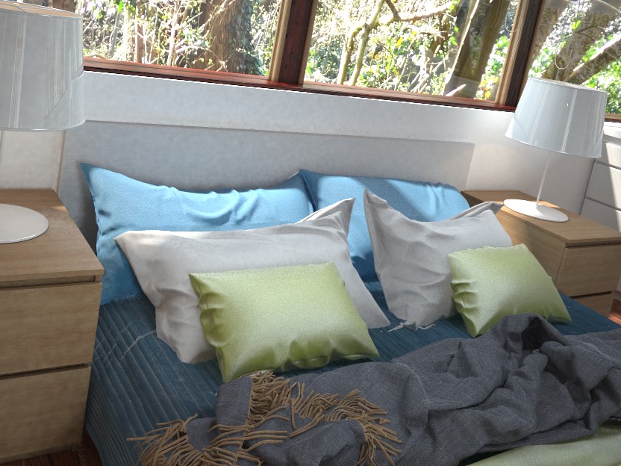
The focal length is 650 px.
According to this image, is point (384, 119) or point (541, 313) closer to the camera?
point (541, 313)

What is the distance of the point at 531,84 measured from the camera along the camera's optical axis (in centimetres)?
281

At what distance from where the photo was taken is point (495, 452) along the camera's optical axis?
5.37 ft

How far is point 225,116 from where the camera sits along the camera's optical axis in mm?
2346

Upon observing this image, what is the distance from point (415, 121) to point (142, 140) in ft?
4.12

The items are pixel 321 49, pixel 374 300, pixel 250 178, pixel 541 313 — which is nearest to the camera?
pixel 374 300

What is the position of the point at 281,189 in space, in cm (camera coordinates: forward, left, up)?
(240, 11, 16)

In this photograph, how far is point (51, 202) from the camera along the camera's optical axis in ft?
6.48

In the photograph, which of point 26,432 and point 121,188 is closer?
point 26,432

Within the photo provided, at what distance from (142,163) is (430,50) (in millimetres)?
1475

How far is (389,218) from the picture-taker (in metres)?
2.30

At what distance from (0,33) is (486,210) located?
1.97 metres

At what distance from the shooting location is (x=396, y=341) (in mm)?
2054

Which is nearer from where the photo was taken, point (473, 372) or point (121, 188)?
point (473, 372)

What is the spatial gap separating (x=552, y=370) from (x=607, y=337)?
0.38 metres

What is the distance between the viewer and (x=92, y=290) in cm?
163

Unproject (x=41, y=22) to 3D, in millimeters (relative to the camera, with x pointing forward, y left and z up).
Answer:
(1456, 636, 490)

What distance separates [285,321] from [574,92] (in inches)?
67.0

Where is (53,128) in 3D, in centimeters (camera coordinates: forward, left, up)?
(155, 63, 25)

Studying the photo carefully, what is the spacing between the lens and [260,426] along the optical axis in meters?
1.46

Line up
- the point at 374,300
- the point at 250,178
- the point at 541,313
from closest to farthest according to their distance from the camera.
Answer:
the point at 374,300 < the point at 541,313 < the point at 250,178

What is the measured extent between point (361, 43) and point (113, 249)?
1.41m

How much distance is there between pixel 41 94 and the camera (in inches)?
59.2
